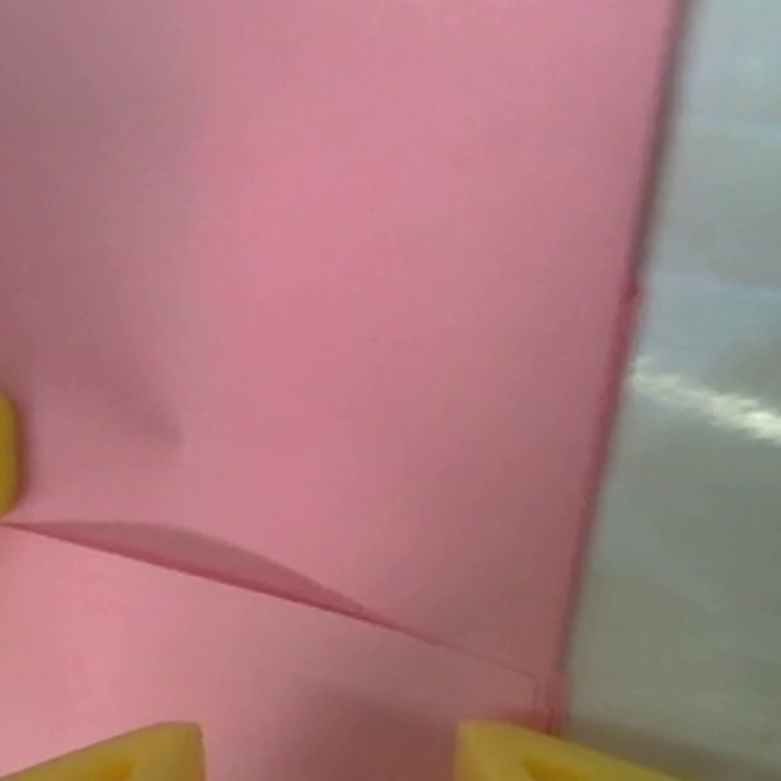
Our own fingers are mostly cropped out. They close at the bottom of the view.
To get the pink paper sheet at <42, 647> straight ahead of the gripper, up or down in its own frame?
down
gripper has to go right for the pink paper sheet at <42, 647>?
No
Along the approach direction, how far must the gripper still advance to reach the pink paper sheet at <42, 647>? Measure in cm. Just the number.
4.3
